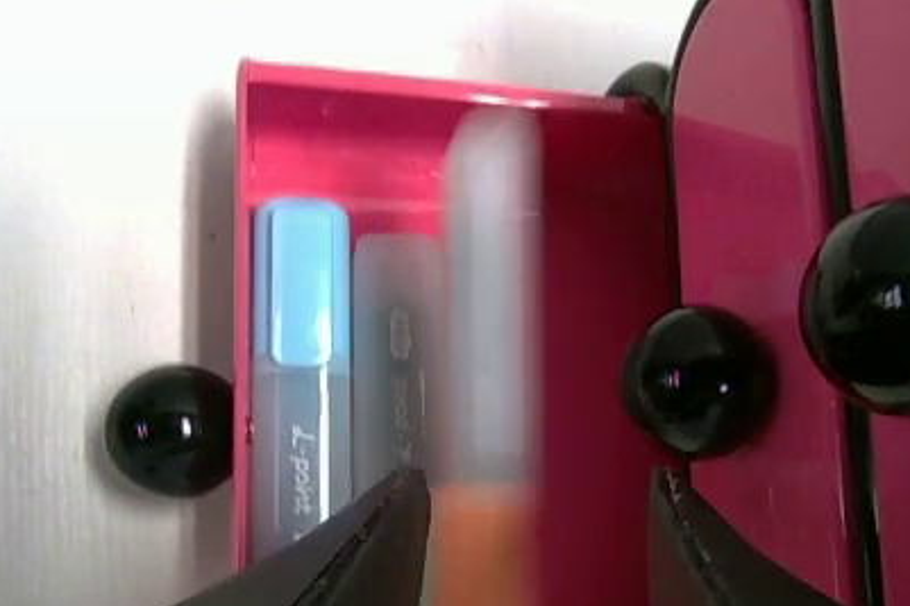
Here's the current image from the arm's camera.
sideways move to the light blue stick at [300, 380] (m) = 0.059 to the left
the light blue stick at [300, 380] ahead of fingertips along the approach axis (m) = 0.054
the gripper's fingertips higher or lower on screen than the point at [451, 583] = higher
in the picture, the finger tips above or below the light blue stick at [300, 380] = below
